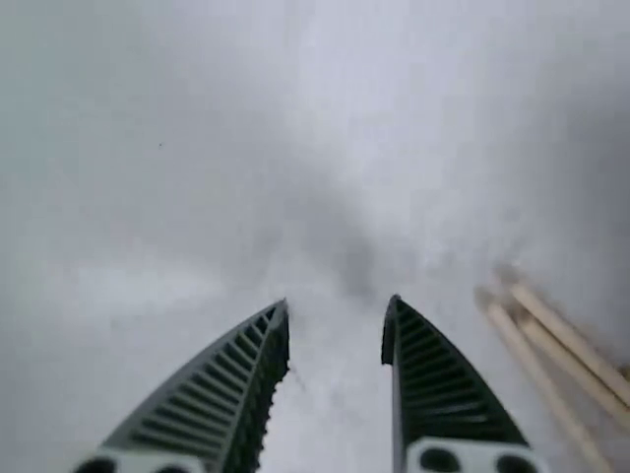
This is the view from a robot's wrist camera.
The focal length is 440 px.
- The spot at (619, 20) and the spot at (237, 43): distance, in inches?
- 4.3in
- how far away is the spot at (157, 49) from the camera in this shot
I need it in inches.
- 5.1in
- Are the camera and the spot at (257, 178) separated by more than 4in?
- Yes
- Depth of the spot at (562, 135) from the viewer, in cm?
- 13.1cm
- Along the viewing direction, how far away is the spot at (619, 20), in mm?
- 125mm
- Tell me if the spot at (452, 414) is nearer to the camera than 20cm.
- Yes
